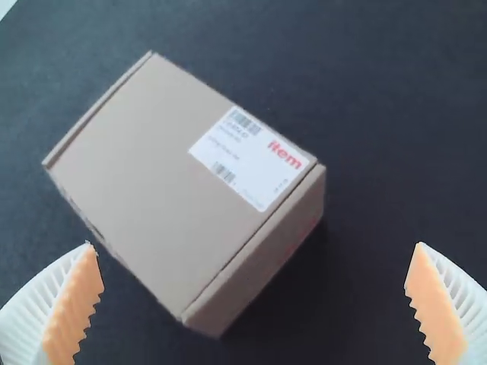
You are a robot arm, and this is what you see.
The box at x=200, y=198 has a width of 5.1 inches.
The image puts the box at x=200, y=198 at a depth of 10.2 inches.
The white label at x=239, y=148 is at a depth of 10.7 inches.
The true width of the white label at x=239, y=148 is 1.8 inches.
